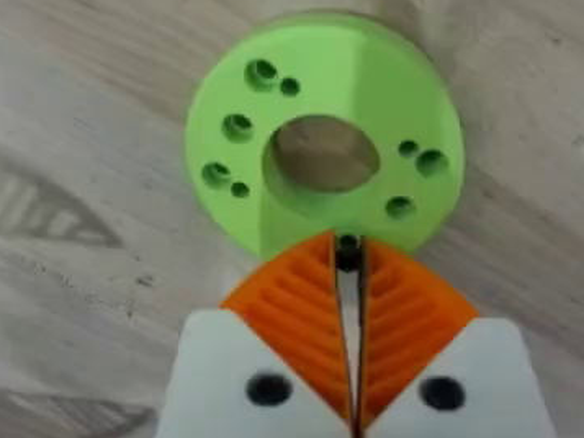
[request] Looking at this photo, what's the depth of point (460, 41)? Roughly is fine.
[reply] 18 cm.
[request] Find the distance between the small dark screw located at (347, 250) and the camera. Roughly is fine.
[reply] 20 cm.
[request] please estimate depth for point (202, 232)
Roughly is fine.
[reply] 23 cm.
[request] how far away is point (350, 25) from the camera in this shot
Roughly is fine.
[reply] 18 cm.
